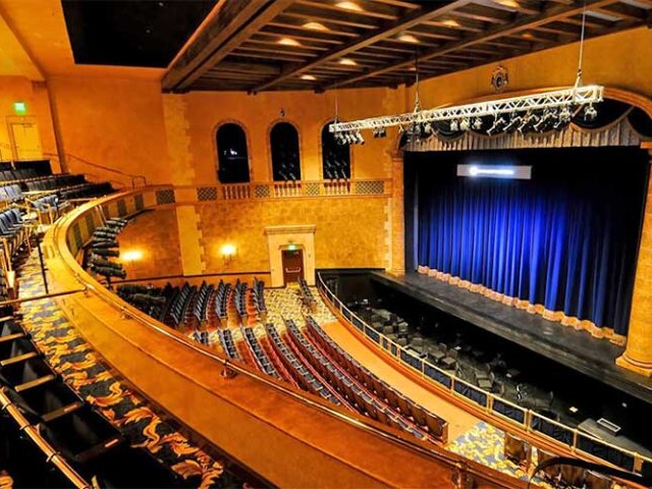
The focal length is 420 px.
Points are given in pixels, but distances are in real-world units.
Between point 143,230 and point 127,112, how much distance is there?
3.63 meters

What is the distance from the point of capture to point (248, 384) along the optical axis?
197cm

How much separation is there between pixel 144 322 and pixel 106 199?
7.62 metres

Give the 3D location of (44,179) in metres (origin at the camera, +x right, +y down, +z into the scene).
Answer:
(-6.88, -1.58, 10.74)

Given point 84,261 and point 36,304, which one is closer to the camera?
point 36,304

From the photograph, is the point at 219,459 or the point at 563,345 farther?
the point at 563,345

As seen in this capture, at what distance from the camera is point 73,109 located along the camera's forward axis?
13.0m

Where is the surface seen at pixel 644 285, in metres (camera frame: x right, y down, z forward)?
(5.38, 0.70, 6.86)

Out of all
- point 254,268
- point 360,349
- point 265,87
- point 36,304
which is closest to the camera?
point 36,304

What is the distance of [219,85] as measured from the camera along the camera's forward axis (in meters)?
12.4

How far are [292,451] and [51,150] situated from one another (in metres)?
14.3

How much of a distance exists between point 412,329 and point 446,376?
3771mm

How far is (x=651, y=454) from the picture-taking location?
259 inches

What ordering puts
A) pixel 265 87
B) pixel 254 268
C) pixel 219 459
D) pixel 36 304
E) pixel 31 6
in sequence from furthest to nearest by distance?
pixel 254 268, pixel 265 87, pixel 31 6, pixel 36 304, pixel 219 459

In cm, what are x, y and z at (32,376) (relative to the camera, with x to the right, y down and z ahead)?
(-170, 76, 254)

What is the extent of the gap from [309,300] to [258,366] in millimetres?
4326

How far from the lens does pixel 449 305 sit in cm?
1065

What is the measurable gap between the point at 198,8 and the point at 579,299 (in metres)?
10.7

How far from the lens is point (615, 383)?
6908mm

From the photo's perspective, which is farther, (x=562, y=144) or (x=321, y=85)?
(x=321, y=85)

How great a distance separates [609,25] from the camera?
22.4 feet

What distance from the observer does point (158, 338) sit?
254 centimetres

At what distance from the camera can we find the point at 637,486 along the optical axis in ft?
5.54
